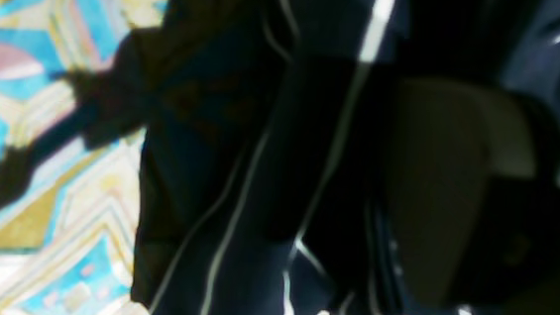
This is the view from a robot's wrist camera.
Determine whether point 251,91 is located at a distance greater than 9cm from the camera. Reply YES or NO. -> YES
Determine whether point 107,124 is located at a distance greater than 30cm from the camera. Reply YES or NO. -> NO
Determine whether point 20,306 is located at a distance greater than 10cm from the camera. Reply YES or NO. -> YES
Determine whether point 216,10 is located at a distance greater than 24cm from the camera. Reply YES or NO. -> NO
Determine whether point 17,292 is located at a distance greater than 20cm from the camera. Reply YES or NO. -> NO
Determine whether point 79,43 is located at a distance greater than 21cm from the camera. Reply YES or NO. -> NO
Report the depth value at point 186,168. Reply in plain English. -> Close to 16.5cm.
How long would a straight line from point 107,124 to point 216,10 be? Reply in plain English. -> That's roughly 4.4cm.
